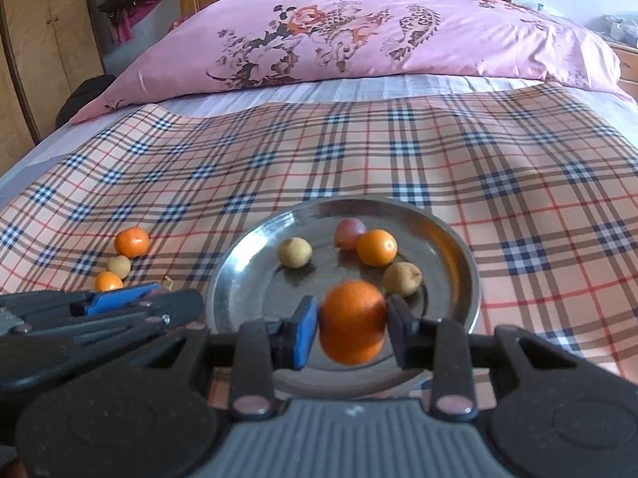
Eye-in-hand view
- Does `assert z(the pink fruit located at (x=349, y=230)) >= z(the tangerine located at (x=352, y=313))` pass, with z the distance along the camera's optical axis?
- Yes.
- If this scene were split into depth-ordered layers for compositing, would the layer for the tangerine located at (x=352, y=313) sit above the layer for the pink fruit located at (x=349, y=230)?
- Yes.
